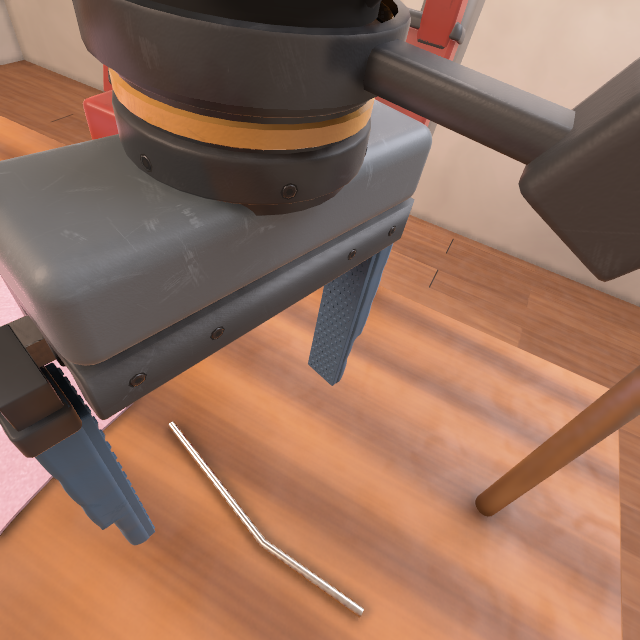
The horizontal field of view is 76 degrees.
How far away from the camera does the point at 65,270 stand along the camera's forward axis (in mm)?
73

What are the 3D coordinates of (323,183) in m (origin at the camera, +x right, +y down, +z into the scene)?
(0.001, -0.032, 0.095)

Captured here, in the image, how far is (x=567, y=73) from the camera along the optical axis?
136.1 cm

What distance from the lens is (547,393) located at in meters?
0.390

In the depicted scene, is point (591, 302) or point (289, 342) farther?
point (591, 302)

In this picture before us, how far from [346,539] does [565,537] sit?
164 millimetres

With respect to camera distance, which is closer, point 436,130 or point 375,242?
point 375,242

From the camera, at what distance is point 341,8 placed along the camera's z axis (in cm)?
7.4

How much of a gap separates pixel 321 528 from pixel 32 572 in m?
0.176

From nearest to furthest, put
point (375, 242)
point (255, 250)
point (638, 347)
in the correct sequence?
point (255, 250) → point (375, 242) → point (638, 347)

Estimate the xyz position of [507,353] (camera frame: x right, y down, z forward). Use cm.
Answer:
(19.0, 3.4, 41.7)

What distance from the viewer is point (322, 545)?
27.5 centimetres

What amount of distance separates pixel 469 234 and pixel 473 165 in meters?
0.314

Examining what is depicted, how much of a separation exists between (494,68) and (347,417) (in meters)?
1.576

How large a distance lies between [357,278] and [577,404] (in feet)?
0.999

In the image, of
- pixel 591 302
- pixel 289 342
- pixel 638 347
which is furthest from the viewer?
pixel 591 302

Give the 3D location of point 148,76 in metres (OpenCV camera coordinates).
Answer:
(-0.030, -0.043, 0.072)

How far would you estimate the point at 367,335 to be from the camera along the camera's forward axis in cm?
40.6

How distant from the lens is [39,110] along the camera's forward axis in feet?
6.865

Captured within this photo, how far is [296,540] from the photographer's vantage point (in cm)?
27.5

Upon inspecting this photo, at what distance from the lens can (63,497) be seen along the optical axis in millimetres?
272

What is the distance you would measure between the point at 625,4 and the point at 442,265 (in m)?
0.946

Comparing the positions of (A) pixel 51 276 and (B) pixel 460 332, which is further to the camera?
(B) pixel 460 332
